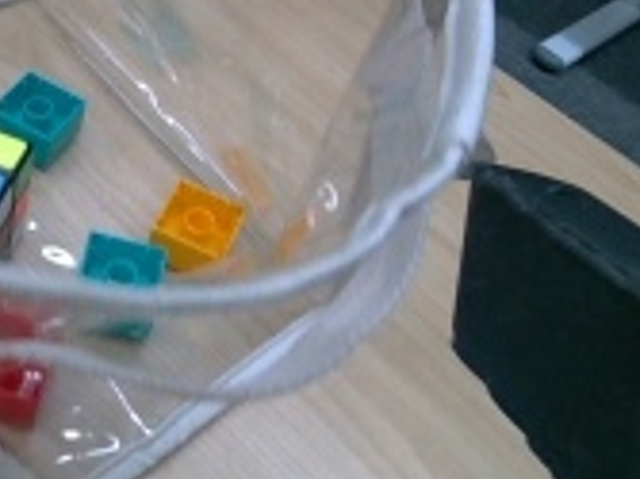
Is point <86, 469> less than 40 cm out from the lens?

Yes.

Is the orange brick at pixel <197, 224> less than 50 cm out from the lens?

Yes.

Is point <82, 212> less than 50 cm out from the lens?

Yes.

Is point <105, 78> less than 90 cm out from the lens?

Yes.

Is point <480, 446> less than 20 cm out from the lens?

No.

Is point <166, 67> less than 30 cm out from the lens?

No.

